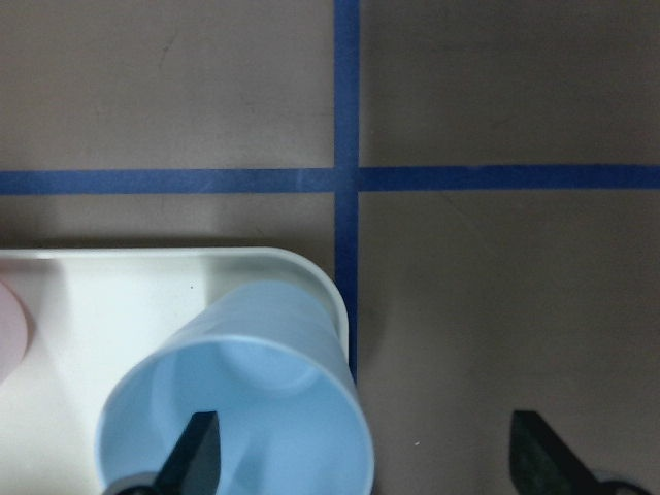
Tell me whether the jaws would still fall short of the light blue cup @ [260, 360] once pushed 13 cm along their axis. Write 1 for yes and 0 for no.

0

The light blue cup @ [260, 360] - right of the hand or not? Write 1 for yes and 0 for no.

0

